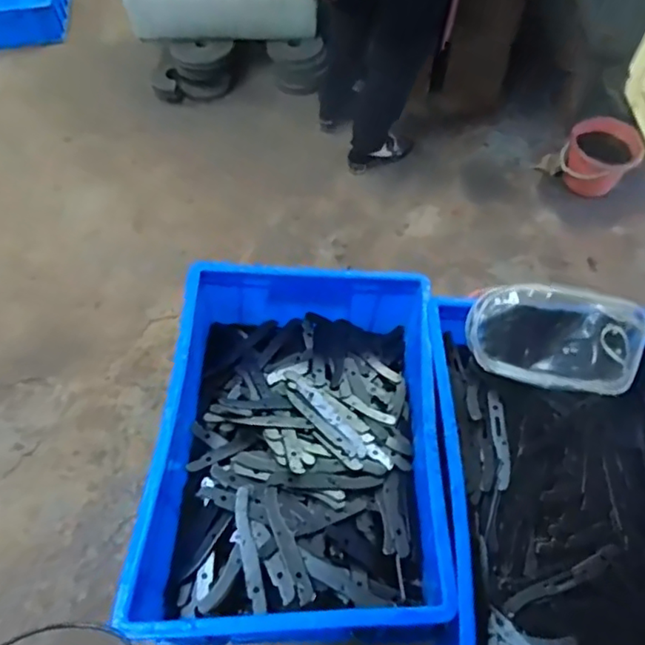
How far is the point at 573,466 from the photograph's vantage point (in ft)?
2.148

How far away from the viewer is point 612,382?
2.185 feet

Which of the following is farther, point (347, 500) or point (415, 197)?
point (415, 197)

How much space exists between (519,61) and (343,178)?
765 millimetres

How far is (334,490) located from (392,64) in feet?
4.694

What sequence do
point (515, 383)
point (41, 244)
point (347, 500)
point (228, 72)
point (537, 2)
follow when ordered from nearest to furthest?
point (347, 500), point (515, 383), point (41, 244), point (537, 2), point (228, 72)

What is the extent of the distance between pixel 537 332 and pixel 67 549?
1.081 m

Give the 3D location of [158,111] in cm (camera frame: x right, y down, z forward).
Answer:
(-54.2, -70.4, 198.1)

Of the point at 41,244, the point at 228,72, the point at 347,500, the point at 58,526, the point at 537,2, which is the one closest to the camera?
the point at 347,500

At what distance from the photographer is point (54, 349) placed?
5.010 ft

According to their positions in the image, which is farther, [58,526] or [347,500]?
[58,526]

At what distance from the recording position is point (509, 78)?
6.508ft

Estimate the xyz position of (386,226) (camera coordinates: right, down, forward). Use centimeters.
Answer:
(19.9, -29.5, 179.2)

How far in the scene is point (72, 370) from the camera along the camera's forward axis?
4.820 feet

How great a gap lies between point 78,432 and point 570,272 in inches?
53.67

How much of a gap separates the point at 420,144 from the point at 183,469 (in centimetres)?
153.9

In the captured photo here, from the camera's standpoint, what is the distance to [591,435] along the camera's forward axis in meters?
0.668

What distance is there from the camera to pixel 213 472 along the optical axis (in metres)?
0.644

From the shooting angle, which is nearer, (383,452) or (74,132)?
(383,452)

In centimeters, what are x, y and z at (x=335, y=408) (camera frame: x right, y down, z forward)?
(1.6, 10.1, 68.8)

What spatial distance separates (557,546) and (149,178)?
1.561 meters

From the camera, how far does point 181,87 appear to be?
2033 mm

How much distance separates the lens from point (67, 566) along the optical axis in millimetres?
1244
